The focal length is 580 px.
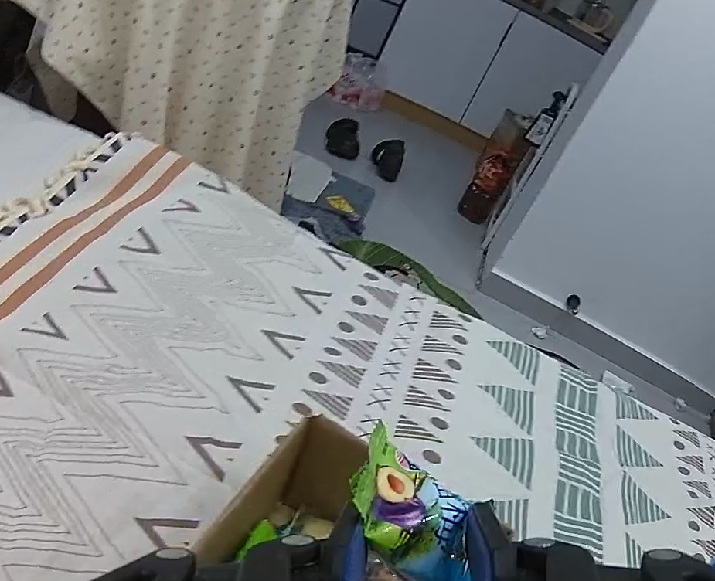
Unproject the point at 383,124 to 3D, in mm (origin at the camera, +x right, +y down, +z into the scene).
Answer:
(100, -714, 2403)

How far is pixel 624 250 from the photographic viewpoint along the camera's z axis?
57.70 inches

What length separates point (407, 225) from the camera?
5.863ft

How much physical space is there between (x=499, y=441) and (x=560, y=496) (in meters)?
0.080

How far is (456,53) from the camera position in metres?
2.416

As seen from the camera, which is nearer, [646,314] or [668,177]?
[668,177]

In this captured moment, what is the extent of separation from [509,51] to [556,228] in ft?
4.050

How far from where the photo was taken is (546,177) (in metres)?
1.449

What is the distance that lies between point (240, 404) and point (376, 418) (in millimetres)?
121

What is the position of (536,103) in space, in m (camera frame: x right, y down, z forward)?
(0.773, -0.865, 2.414)

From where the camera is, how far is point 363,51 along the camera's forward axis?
2925 millimetres

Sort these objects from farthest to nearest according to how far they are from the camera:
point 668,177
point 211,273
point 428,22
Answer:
point 428,22 > point 668,177 > point 211,273

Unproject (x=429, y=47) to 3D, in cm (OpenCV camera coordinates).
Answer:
(29.7, -111.3, 244.1)

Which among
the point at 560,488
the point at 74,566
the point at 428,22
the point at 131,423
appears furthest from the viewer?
the point at 428,22

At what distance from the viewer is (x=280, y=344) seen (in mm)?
542

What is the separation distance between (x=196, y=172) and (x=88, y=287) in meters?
0.247

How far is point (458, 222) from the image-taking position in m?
1.919

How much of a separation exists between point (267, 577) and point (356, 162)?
199.2 centimetres

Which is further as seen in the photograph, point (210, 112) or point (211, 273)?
point (210, 112)

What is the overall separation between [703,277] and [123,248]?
1.475m

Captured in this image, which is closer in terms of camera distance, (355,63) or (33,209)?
(33,209)

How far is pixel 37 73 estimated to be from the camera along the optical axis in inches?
40.43

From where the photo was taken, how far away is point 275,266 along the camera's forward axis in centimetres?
62.7
